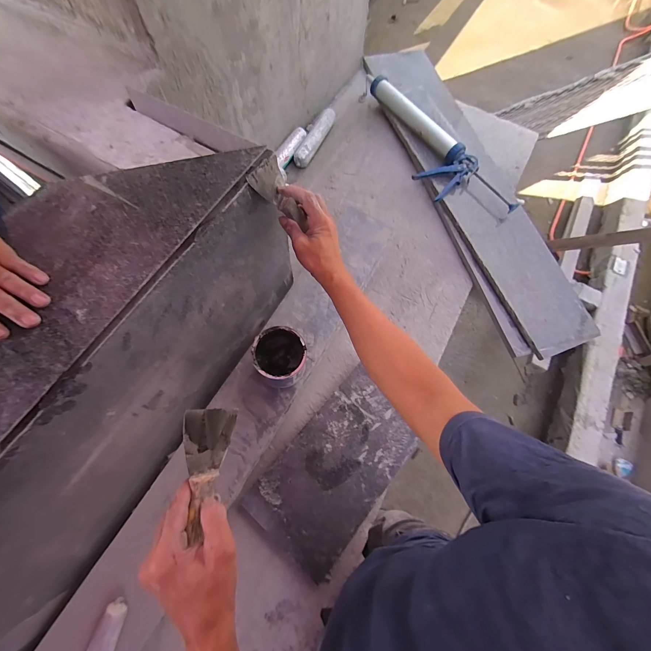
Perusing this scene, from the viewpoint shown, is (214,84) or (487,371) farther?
(487,371)

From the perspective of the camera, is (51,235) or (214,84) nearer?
(51,235)

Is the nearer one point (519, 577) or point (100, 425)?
point (519, 577)

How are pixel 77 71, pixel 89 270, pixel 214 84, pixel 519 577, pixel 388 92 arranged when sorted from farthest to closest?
1. pixel 388 92
2. pixel 214 84
3. pixel 77 71
4. pixel 89 270
5. pixel 519 577

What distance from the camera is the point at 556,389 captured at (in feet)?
4.962

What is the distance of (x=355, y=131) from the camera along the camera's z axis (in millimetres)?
1083

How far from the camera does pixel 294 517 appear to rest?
1.973 feet

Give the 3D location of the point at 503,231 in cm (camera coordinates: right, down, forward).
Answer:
(54.2, -28.7, 88.6)

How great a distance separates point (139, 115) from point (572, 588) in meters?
0.754

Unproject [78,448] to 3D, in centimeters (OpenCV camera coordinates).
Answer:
(-30.8, 15.3, 36.3)

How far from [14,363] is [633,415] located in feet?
7.578

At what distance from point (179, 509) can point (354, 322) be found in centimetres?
31.8

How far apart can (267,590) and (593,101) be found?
2.505 metres

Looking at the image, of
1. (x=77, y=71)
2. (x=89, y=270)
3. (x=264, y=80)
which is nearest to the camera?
(x=89, y=270)

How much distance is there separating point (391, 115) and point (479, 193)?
42.6cm

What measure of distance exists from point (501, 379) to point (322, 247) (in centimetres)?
152.1

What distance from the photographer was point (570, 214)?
78.26 inches

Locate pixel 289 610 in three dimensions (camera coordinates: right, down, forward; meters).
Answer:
(-0.070, 0.559, 0.568)

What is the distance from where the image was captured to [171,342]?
0.432 m

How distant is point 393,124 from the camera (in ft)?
3.427

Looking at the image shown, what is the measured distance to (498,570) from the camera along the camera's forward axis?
0.638ft

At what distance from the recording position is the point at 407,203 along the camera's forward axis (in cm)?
93.6

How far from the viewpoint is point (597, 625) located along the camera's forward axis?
145 millimetres
